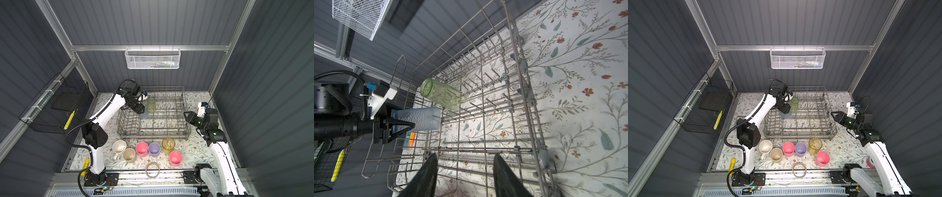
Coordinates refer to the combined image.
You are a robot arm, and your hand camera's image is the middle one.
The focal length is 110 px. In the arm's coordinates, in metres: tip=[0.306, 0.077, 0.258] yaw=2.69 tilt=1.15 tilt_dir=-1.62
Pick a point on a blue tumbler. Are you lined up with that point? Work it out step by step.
Blue tumbler: at (419, 118)
Where the gripper would land, going straight down: (533, 162)
Error right in the picture ≈ -0.270 m
Error up in the picture ≈ 0.120 m
Picture right, in the arm's axes = (cos(yaw), sin(yaw)) = (cos(2.69), sin(2.69)) = (-0.900, 0.436)
Picture up, in the arm's axes = (-sin(yaw), cos(yaw)) = (-0.436, -0.900)
Move = error right × picture right + error up × picture up = -0.270 × (-0.900, 0.436) + 0.120 × (-0.436, -0.900) = (0.191, -0.226) m
New position = tip + move = (0.306, 0.077) + (0.191, -0.226) = (0.497, -0.149) m
Distance to move = √(0.191² + (-0.226)²) = 0.296 m
Lined up (within 0.02 m)? 0.296 ≥ 0.02, so no
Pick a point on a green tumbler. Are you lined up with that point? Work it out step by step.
Green tumbler: at (441, 93)
Where the gripper would land, going straight down: (533, 162)
Error right in the picture ≈ -0.187 m
Error up in the picture ≈ 0.184 m
Picture right, in the arm's axes = (cos(yaw), sin(yaw)) = (cos(2.69), sin(2.69)) = (-0.900, 0.436)
Picture up, in the arm's axes = (-sin(yaw), cos(yaw)) = (-0.436, -0.900)
Move = error right × picture right + error up × picture up = -0.187 × (-0.900, 0.436) + 0.184 × (-0.436, -0.900) = (0.088, -0.247) m
New position = tip + move = (0.306, 0.077) + (0.088, -0.247) = (0.394, -0.170) m
Distance to move = √(0.088² + (-0.247)²) = 0.262 m
Lined up (within 0.02 m)? 0.262 ≥ 0.02, so no
